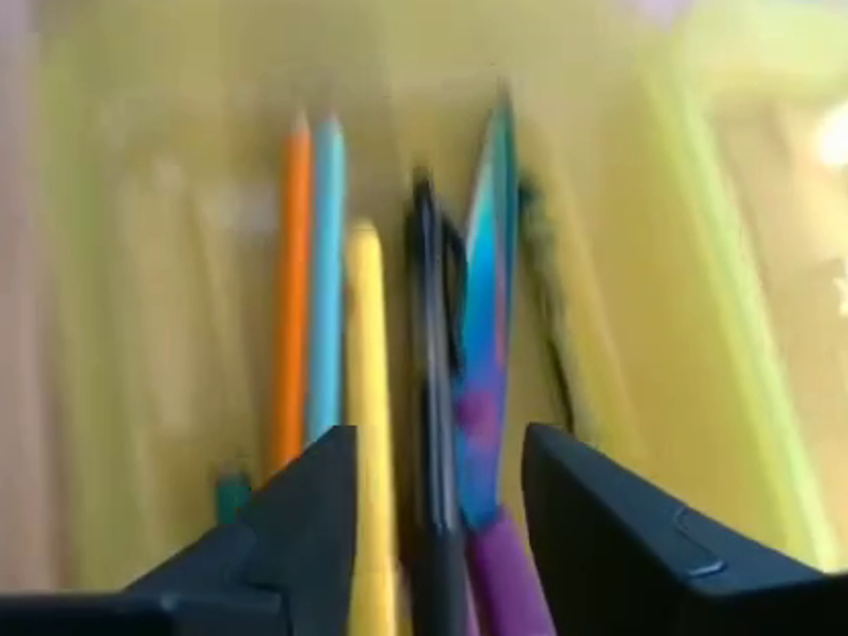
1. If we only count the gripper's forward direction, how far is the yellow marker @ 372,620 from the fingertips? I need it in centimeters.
1.0 cm
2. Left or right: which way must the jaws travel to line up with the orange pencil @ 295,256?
left
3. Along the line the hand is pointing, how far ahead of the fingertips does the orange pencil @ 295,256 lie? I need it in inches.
2.3 in
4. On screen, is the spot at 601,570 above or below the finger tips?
below
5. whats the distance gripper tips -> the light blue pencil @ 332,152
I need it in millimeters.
87 mm
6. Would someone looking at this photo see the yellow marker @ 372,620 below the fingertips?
yep
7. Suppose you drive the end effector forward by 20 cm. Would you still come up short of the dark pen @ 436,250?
nope
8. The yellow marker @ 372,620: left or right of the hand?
left
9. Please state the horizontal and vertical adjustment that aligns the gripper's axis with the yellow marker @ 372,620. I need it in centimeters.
1.2 cm left; 4.6 cm down
